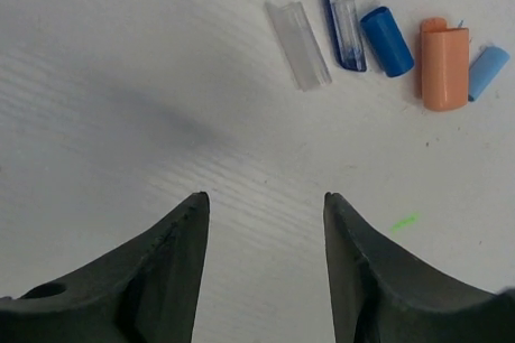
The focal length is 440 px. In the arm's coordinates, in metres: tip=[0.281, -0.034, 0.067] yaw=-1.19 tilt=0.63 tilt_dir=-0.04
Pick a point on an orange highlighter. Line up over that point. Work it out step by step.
Orange highlighter: pixel (445, 45)
Going straight down, the gripper lands at: (235, 145)
Offset right in the picture ≈ 0.097 m
Offset up in the picture ≈ 0.046 m
Picture right, in the arm's axes = (cos(yaw), sin(yaw)) = (cos(-1.19), sin(-1.19)) = (0.372, -0.928)
Picture up, in the arm's axes = (-sin(yaw), cos(yaw)) = (0.928, 0.372)
Move = offset right × picture right + offset up × picture up = 0.097 × (0.372, -0.928) + 0.046 × (0.928, 0.372) = (0.079, -0.073) m
Target = tip + move = (0.281, -0.034) + (0.079, -0.073) = (0.360, -0.107) m
Distance to move = √(0.079² + (-0.073)²) = 0.108 m
Lined up before moving (within 0.02 m)? 0.108 ≥ 0.02, so no
